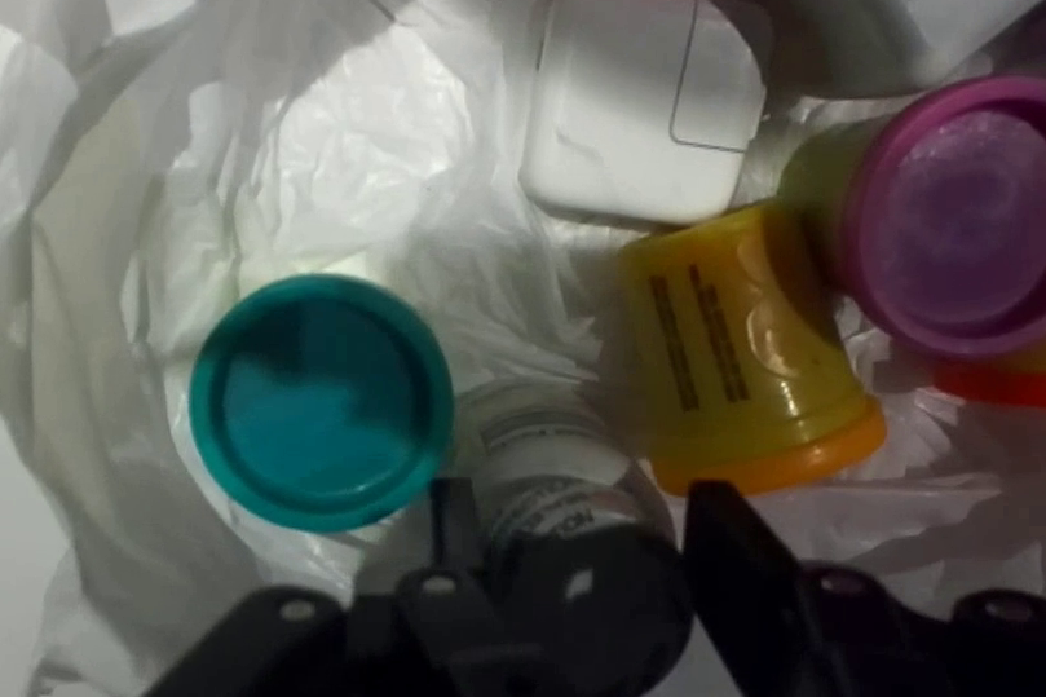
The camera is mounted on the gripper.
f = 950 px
### In the picture, if the dark lid seen at [595, 622] slid a little to the left, would the sideways gap between the dark lid seen at [595, 622] and the orange lid seen at [789, 464] widen?
Yes

### Within the frame, could more equal-width items be lined up side by side to the right of the orange lid seen at [789, 464] than to its left?
No

### Which of the image's two halves, right or left, should you print if you want the purple-lidded tub seen at [992, 216] in the print?
Right

